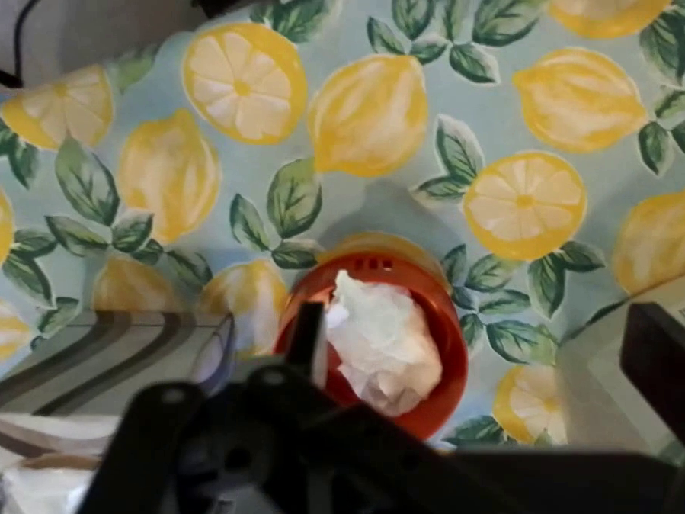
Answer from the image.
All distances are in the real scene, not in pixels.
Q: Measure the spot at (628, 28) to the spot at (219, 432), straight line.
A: approximately 13.5 in
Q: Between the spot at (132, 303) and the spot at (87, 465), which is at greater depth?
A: the spot at (132, 303)
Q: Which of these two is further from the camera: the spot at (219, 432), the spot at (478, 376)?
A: the spot at (478, 376)
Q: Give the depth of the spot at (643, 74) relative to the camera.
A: approximately 13.3 in
